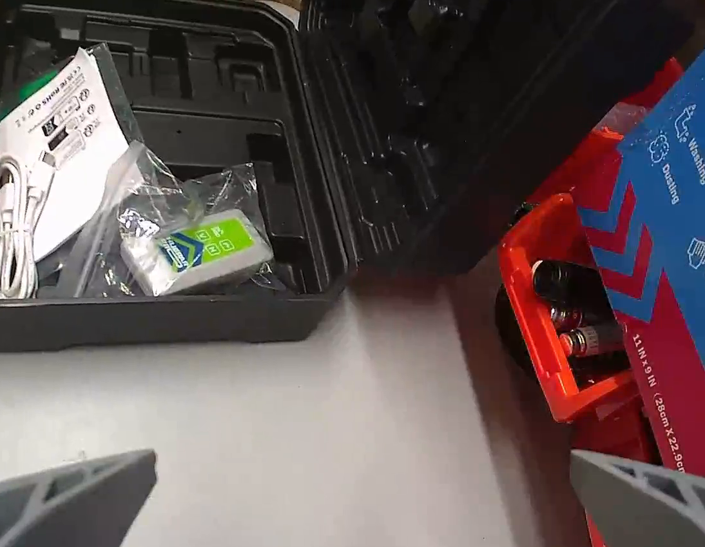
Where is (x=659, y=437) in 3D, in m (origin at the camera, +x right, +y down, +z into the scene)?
(0.118, 0.062, 0.230)

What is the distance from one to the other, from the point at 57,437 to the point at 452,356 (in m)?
0.24

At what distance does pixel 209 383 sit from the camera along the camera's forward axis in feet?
1.15

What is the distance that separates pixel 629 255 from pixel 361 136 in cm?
19.9

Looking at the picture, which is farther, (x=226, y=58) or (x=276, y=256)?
(x=226, y=58)

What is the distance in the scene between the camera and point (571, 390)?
0.927 feet

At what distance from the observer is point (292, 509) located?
1.070 ft

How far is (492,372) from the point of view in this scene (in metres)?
0.42

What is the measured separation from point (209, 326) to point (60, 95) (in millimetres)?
156

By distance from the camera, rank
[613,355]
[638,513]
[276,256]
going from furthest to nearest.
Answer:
[276,256], [613,355], [638,513]

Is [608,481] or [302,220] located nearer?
[608,481]

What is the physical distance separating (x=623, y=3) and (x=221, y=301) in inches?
8.93

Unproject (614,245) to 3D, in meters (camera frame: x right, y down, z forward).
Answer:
(0.109, -0.012, 0.256)

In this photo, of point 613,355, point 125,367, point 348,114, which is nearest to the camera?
point 613,355

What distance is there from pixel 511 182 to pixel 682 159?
92mm

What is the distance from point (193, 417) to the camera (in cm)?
33.6

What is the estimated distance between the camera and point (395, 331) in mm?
413

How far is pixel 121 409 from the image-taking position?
12.83 inches

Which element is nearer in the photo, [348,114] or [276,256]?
[276,256]

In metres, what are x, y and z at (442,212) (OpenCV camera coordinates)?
(0.045, -0.031, 0.315)

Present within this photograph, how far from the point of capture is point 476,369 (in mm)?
419

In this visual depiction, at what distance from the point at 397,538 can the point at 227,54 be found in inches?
13.40

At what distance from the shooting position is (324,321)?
399 millimetres
